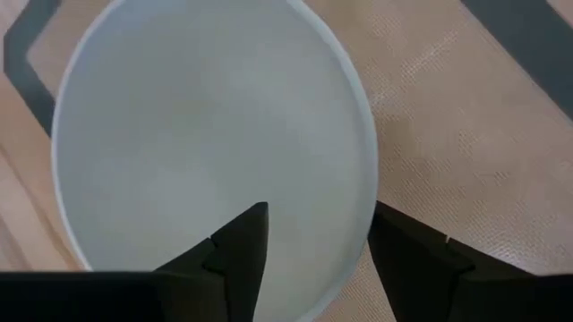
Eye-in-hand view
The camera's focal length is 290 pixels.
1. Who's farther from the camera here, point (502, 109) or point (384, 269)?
Point (502, 109)
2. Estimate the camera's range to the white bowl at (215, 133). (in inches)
Roughly 6 inches
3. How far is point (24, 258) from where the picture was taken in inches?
Roughly 10 inches
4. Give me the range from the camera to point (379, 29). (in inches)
Roughly 6 inches
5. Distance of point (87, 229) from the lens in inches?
Roughly 6 inches
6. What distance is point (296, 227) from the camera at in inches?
Roughly 6 inches
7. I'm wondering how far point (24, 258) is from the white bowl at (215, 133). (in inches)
Roughly 9 inches
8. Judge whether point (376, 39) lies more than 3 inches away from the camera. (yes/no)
Yes
